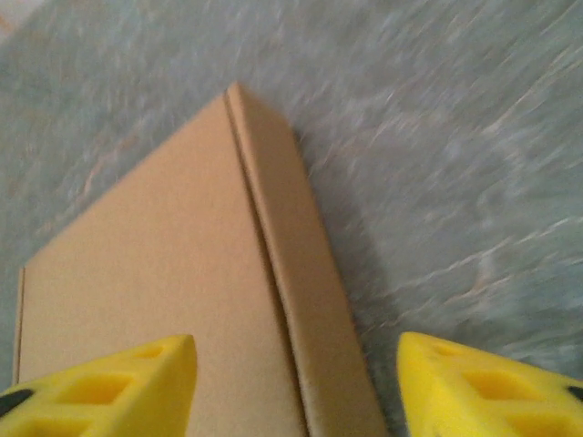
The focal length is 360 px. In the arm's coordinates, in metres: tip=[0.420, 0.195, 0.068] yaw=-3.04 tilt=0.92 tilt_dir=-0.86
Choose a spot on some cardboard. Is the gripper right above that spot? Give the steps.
Cardboard: pixel (205, 246)
Where the gripper would land: (375, 338)
Offset right in the picture ≈ -0.046 m
Offset up in the picture ≈ 0.034 m
Picture right, in the arm's axes = (cos(yaw), sin(yaw)) = (cos(-3.04), sin(-3.04)) = (-0.995, -0.101)
Picture up, in the arm's axes = (-sin(yaw), cos(yaw)) = (0.101, -0.995)
Move = offset right × picture right + offset up × picture up = -0.046 × (-0.995, -0.101) + 0.034 × (0.101, -0.995) = (0.049, -0.029) m
Target = tip + move = (0.420, 0.195) + (0.049, -0.029) = (0.469, 0.166) m
Length of the move = √(0.049² + (-0.029)²) = 0.057 m
Lined up (within 0.02 m)? 0.057 ≥ 0.02, so no
